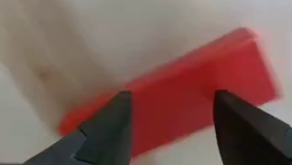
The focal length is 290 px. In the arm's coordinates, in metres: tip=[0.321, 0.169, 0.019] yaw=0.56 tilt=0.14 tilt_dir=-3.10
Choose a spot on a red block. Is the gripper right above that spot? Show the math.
Red block: at (167, 97)
Going straight down, the gripper lands at: (172, 96)
Offset right in the image ≈ -0.003 m
Offset up in the image ≈ -0.001 m
Image right, in the arm's axes = (cos(yaw), sin(yaw)) = (cos(0.56), sin(0.56)) = (0.847, 0.531)
Image up, in the arm's axes = (-sin(yaw), cos(yaw)) = (-0.531, 0.847)
Move = offset right × image right + offset up × image up = -0.003 × (0.847, 0.531) + (-0.001) × (-0.531, 0.847) = (-0.002, -0.002) m
New position = tip + move = (0.321, 0.169) + (-0.002, -0.002) = (0.319, 0.167) m
Length of the move = √((-0.002)² + (-0.002)²) = 0.003 m
Lined up (within 0.02 m)? 0.003 < 0.02, so yes
